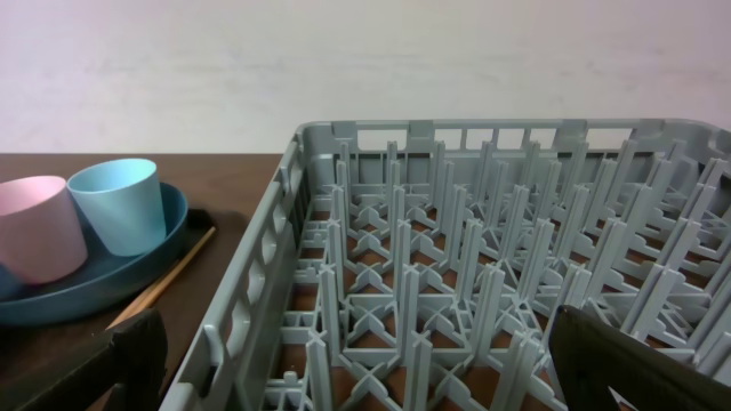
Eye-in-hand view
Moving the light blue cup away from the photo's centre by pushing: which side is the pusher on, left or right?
Right
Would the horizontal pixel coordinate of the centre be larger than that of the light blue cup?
Yes
